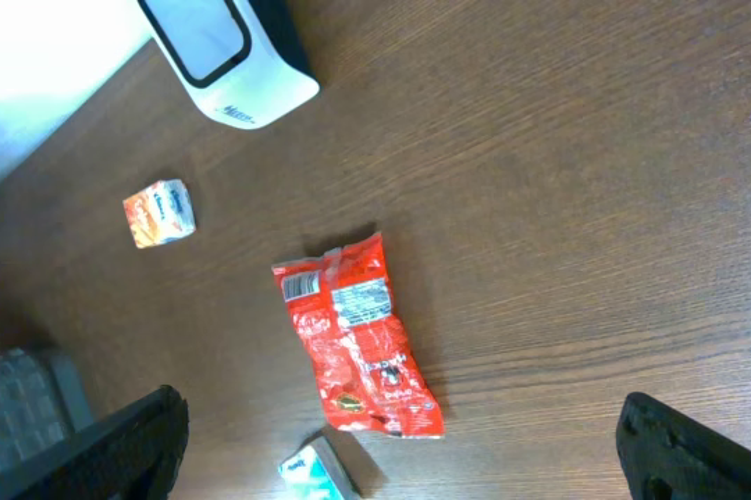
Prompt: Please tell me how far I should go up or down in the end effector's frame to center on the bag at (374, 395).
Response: Down 7.3 inches

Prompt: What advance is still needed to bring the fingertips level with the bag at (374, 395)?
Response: 8.2 inches

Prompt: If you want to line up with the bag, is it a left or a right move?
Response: Left

